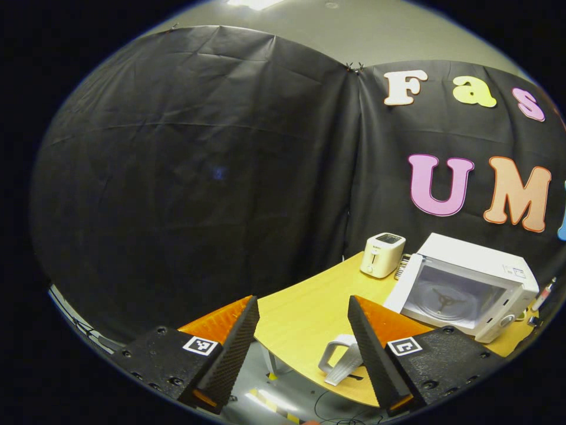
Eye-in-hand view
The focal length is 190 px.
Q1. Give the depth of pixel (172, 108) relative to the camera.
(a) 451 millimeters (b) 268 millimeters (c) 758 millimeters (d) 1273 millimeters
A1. (a) 451 millimeters

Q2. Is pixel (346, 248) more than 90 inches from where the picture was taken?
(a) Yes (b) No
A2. (b) No

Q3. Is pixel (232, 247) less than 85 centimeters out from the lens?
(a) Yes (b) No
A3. (a) Yes

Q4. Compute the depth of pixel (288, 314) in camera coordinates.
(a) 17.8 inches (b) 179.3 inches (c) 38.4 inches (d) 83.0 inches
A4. (a) 17.8 inches

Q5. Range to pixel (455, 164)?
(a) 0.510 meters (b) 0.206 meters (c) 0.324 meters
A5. (a) 0.510 meters

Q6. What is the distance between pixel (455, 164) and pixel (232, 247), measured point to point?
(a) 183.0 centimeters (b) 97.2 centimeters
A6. (b) 97.2 centimeters

